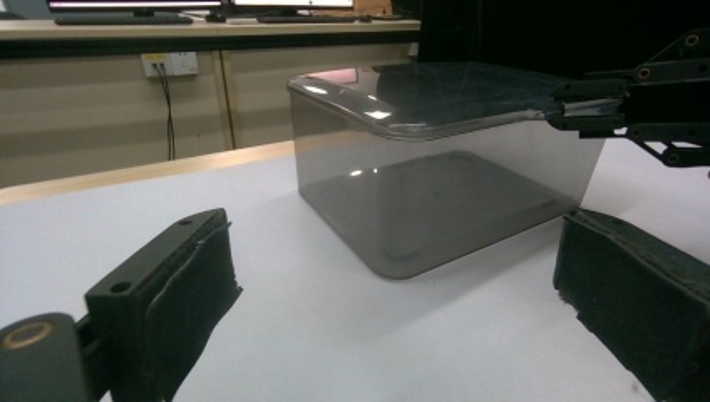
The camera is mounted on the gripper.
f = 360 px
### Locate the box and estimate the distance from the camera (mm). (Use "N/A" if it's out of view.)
(x=436, y=191), 216 millimeters

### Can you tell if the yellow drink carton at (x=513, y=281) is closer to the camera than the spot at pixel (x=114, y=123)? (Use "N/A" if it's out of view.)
N/A

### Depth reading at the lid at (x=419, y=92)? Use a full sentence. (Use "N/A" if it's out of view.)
In this image, the depth of the lid at (x=419, y=92) is roughly 253 millimeters.

